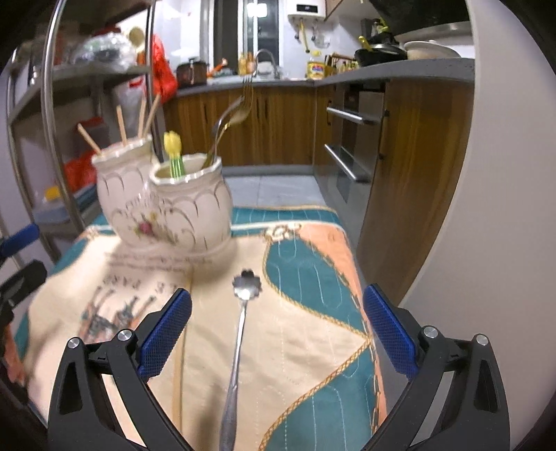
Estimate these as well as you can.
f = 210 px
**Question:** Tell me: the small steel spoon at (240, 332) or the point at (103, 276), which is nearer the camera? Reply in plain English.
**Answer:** Between the small steel spoon at (240, 332) and the point at (103, 276), the one closer to the camera is the small steel spoon at (240, 332).

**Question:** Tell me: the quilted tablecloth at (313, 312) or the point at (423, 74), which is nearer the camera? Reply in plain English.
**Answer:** Between the quilted tablecloth at (313, 312) and the point at (423, 74), the one closer to the camera is the quilted tablecloth at (313, 312).

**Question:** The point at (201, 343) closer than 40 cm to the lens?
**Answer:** yes

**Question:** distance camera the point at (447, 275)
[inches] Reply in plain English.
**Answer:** From the lens, the point at (447, 275) is about 8 in away.

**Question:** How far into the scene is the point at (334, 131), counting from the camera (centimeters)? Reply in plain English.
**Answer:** The point at (334, 131) has a depth from the camera of 101 cm.

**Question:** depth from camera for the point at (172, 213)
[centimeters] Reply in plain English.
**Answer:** The depth of the point at (172, 213) is 19 cm.

